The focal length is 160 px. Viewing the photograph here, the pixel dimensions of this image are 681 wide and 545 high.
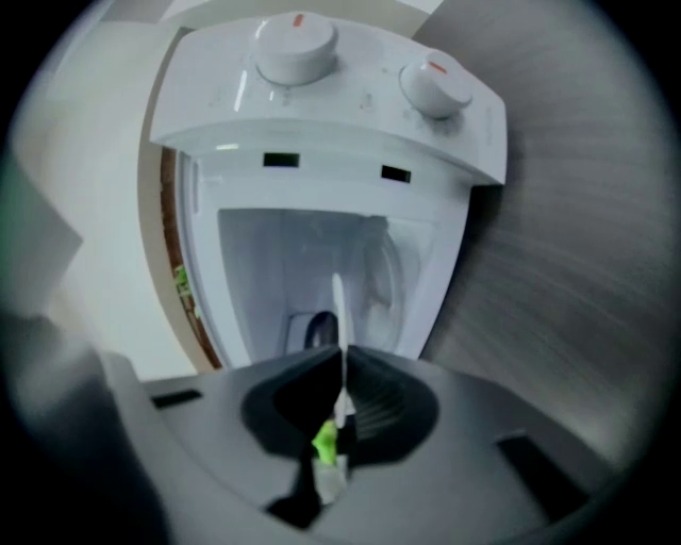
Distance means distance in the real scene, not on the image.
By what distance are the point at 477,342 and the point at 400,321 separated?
0.276ft

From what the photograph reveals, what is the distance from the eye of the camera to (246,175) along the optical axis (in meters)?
0.081

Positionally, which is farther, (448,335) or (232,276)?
(448,335)

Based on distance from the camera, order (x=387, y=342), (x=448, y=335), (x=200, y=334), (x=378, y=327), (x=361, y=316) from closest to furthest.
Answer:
1. (x=448, y=335)
2. (x=387, y=342)
3. (x=378, y=327)
4. (x=361, y=316)
5. (x=200, y=334)

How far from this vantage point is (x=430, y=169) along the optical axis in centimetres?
9.8

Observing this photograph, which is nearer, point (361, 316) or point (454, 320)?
point (454, 320)

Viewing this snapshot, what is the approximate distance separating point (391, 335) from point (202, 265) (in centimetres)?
21.5

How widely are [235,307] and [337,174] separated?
12.5cm

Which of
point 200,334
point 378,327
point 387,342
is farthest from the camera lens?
point 200,334

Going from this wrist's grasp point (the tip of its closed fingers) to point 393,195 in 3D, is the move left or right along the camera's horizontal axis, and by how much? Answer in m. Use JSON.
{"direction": "right", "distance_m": 0.043}

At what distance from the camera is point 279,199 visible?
9.1 cm

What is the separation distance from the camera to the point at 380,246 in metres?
0.244

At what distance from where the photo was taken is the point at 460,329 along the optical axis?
142 millimetres

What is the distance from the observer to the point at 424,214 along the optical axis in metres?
0.116

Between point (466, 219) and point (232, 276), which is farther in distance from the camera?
point (466, 219)

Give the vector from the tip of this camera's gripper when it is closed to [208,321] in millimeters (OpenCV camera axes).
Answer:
(-108, -8, 3)

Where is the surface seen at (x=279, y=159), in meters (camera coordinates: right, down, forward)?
(-0.038, -0.066, 0.082)

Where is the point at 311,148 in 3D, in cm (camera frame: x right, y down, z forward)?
(-1.9, -7.1, 8.1)

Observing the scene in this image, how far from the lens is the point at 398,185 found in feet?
0.340

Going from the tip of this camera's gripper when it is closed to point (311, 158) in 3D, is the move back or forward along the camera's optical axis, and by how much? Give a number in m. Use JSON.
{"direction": "back", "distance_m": 0.021}

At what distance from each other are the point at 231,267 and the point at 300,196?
7.5 centimetres

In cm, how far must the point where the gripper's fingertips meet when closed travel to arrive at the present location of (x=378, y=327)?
15.4

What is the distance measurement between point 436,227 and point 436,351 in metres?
0.152

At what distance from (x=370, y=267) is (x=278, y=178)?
223 mm

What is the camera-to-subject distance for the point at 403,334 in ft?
0.562

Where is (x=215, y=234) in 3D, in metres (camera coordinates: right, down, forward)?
(-0.085, -0.023, 0.089)

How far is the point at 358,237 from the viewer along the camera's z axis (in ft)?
1.103
